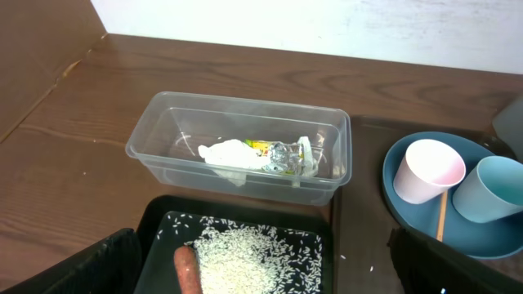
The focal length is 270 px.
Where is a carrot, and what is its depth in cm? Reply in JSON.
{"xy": [187, 270], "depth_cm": 34.4}
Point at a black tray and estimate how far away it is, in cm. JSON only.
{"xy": [158, 239], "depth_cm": 39.3}
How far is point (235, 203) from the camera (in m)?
0.426
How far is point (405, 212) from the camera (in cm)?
40.2
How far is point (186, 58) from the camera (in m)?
0.654
